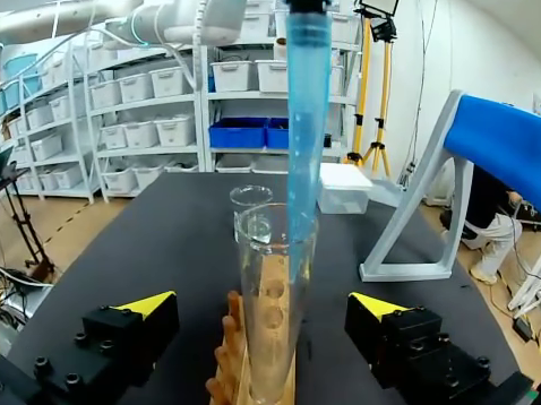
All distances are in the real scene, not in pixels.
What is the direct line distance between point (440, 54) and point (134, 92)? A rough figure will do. 3.0 m
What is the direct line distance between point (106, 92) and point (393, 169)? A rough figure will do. 2.9 m
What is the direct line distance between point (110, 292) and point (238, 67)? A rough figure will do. 1.7 m
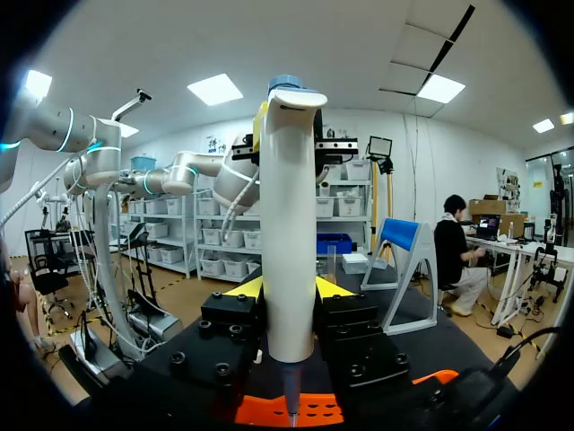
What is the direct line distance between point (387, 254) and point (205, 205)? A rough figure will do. 2.5 m
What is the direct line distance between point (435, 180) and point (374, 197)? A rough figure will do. 1.5 m
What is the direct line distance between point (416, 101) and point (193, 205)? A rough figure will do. 3.9 m
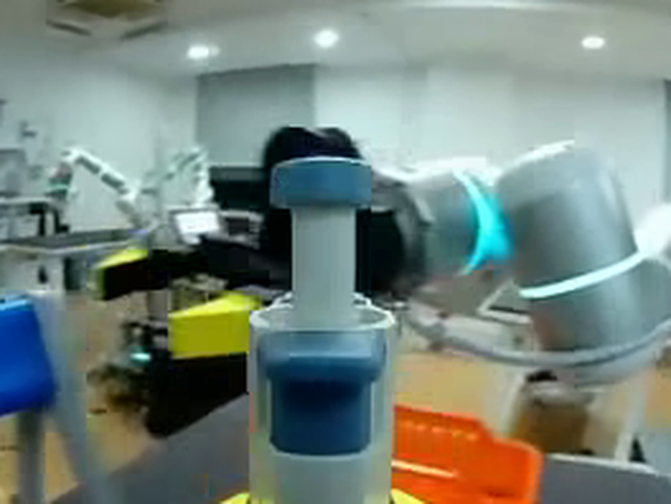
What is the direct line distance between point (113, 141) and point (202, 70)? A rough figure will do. 1.4 m
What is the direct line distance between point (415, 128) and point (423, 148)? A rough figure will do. 0.2 m
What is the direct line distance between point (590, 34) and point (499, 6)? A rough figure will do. 0.9 m
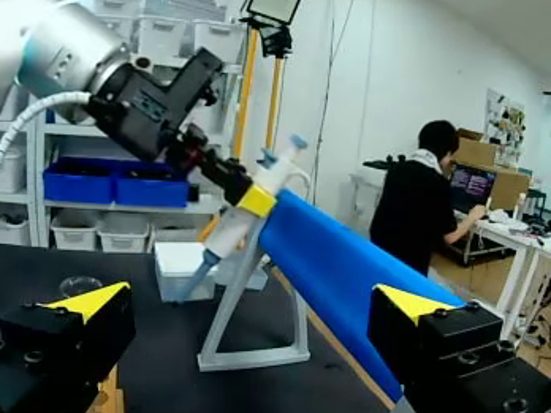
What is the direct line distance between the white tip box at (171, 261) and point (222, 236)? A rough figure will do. 0.3 m
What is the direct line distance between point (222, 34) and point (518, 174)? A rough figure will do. 3.1 m
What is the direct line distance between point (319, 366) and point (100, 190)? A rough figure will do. 1.6 m
